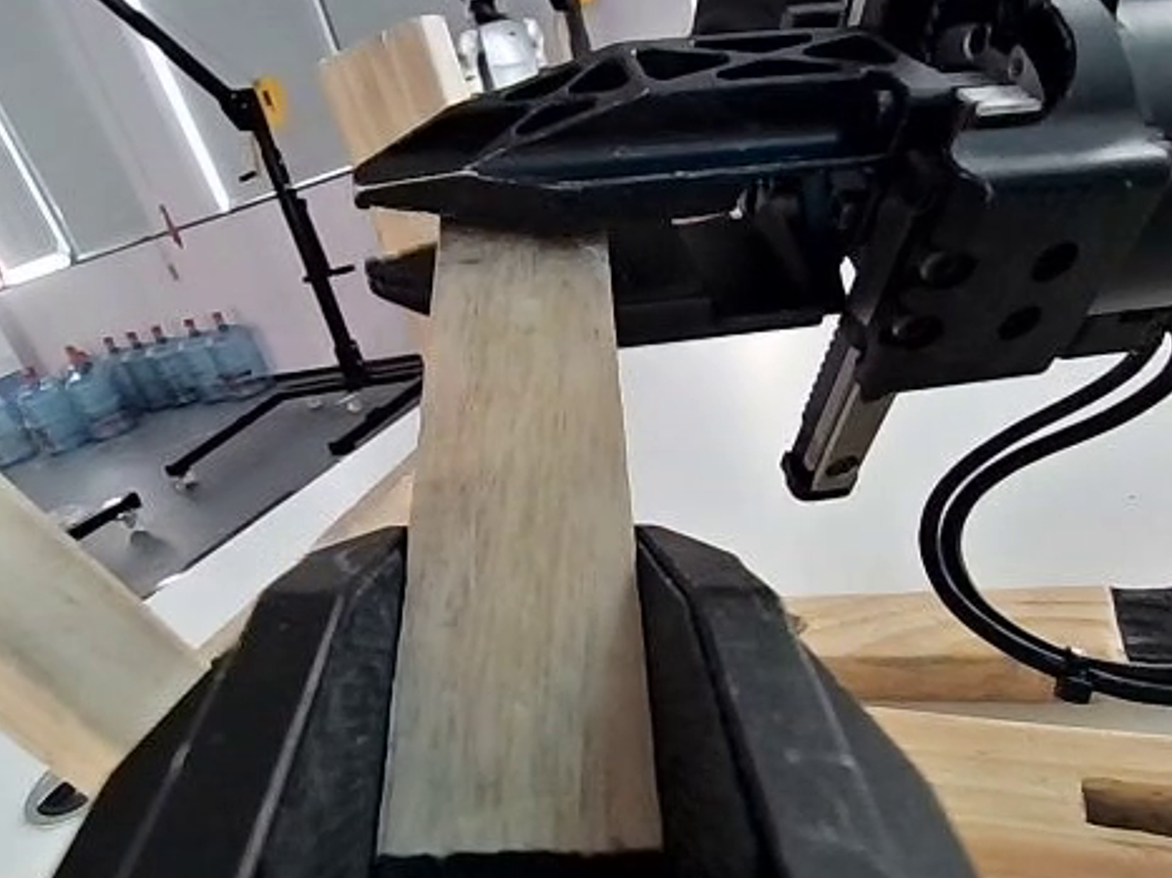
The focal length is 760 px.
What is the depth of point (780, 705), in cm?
6.0
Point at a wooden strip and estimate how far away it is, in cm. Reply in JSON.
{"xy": [519, 683], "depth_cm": 8.4}
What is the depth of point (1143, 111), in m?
0.118
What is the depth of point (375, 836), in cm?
7.3
